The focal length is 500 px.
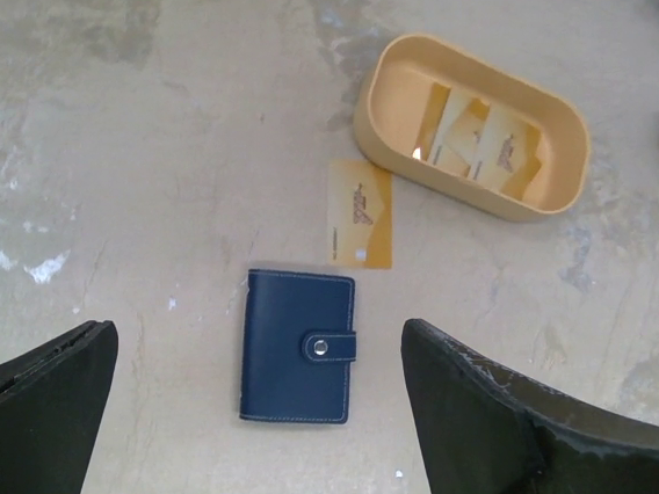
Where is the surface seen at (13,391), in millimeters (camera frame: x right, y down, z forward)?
(-57, 26, 85)

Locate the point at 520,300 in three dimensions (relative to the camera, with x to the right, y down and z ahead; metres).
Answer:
(0.158, 0.045, 0.431)

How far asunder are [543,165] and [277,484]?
1.116 ft

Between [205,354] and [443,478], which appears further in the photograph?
[205,354]

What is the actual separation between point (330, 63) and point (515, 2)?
0.653ft

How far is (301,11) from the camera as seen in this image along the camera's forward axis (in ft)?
1.33

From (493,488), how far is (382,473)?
31.1cm

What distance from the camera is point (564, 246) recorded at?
1.483ft

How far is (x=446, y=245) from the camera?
0.42 m

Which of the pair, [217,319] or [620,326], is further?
[620,326]

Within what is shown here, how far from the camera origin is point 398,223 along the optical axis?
1.331 feet

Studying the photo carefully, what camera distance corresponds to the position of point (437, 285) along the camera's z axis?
40.9 cm

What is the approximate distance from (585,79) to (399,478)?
394mm

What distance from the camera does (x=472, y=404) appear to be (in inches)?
3.87

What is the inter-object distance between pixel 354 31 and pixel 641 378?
38.8 centimetres

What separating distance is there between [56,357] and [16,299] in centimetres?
25.8

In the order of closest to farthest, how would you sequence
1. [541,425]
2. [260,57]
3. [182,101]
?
[541,425] < [182,101] < [260,57]

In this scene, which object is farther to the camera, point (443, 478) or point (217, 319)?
point (217, 319)

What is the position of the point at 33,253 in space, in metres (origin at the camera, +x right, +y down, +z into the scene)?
(-0.201, 0.004, 0.320)

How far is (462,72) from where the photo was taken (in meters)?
0.42

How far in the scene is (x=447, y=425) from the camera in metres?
0.11

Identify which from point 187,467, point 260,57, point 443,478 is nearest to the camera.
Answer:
point 443,478

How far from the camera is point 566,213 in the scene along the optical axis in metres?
0.46
